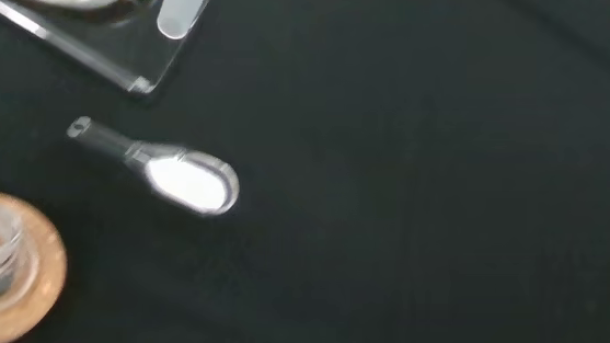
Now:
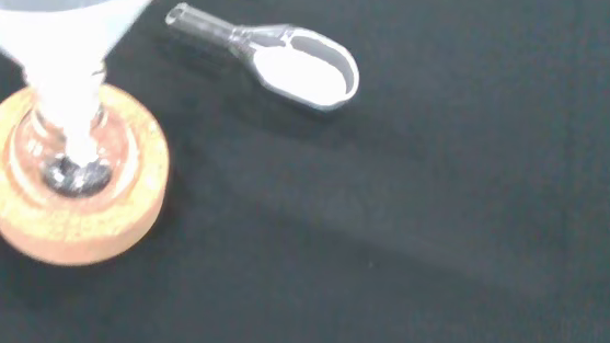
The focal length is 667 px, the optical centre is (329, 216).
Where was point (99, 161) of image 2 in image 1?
[5, 272]
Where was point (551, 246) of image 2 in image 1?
[375, 335]
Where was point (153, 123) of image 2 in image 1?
[54, 234]
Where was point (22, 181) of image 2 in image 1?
out of view
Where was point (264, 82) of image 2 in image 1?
[154, 187]
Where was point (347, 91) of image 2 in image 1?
[227, 202]
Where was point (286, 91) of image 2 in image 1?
[172, 197]
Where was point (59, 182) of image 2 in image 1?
out of view
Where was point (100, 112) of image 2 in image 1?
[13, 244]
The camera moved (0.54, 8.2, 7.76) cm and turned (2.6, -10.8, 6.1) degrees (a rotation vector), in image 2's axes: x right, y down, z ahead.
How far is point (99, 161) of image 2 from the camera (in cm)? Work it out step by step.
In image 1: (5, 272)
Lens distortion: small
Corrected for the turn = (5, 272) rotated by (-2.6, 10.8, -6.1) degrees = (156, 323)
Parallax in y = 323 - 161 = 162 px
Pixels from centre = 323 - 216 = 107 px
Depth = (focal length * move down - pixels from centre * move ahead) / parallax = (667 * 8.2 - 107 * 7.76) / 162 = (5469.4 - 830.32) / 162 = 4639.08 / 162 = 28.6 cm
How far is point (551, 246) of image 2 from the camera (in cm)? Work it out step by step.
In image 1: (375, 335)
Lens distortion: small
Corrected for the turn = (375, 335) rotated by (-2.6, 10.8, -6.1) degrees = (520, 358)
Parallax in y = 358 - 246 = 112 px
Pixels from centre = 358 - 216 = 142 px
Depth = (focal length * move down - pixels from centre * move ahead) / parallax = (667 * 8.2 - 142 * 7.76) / 112 = (5469.4 - 1101.92) / 112 = 4367.48 / 112 = 39.0 cm
